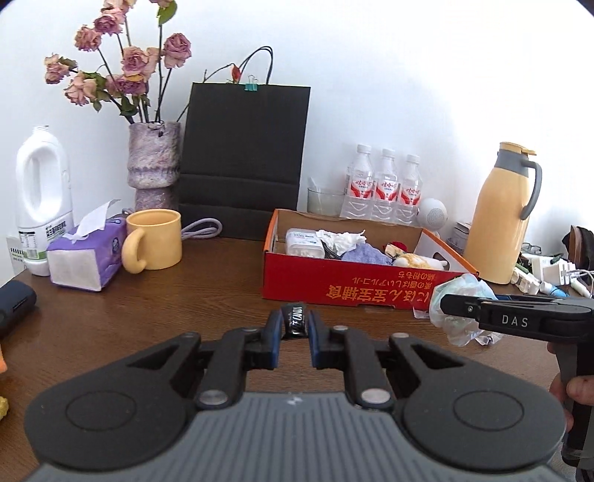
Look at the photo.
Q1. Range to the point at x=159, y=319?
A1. approximately 11.9in

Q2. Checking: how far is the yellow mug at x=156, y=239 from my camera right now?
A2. approximately 15.5in

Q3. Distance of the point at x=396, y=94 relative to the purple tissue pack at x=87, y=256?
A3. approximately 28.1in

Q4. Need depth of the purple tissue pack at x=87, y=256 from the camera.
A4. approximately 11.7in

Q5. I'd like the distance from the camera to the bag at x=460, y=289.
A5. approximately 8.8in

